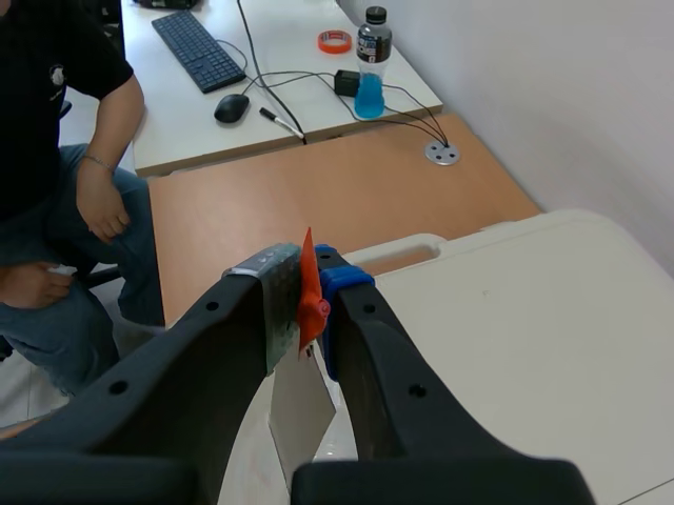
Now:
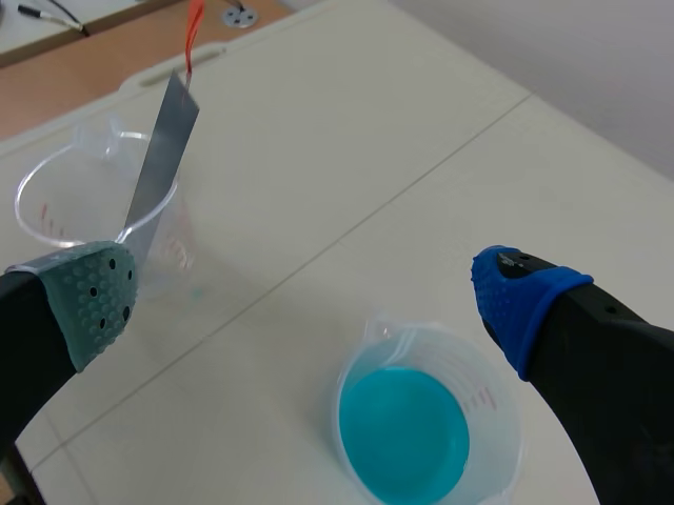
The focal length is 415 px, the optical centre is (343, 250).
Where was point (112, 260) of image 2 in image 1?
on the gripper
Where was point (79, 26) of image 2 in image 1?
[301, 135]
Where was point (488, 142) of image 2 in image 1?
out of view
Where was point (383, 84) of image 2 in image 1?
[601, 342]
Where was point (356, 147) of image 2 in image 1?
[556, 423]
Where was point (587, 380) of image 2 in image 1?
on the gripper
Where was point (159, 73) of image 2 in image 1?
[371, 257]
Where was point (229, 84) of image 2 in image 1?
[435, 295]
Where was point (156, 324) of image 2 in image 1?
out of view
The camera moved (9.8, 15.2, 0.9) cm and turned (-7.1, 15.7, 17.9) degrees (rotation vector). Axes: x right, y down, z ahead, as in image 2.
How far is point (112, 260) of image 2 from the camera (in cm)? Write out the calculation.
Match in image 1: it moves with the camera, so can't triangulate
Depth ≈ 9.9 cm
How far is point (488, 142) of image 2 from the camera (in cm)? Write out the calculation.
Match in image 1: out of view, so can't triangulate
Depth ≈ 40.9 cm
